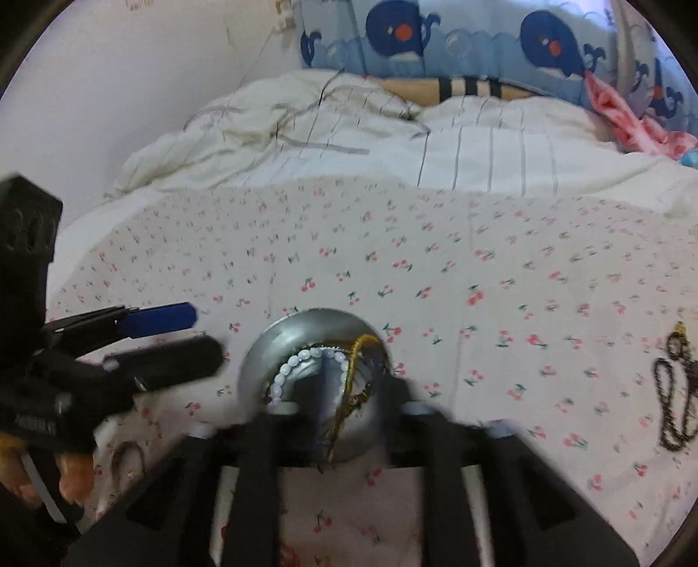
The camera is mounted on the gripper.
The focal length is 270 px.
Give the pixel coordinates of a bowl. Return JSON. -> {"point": [262, 353]}
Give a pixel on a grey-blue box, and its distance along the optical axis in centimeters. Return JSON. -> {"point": null, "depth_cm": null}
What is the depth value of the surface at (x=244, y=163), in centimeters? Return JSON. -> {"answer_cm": 56.3}
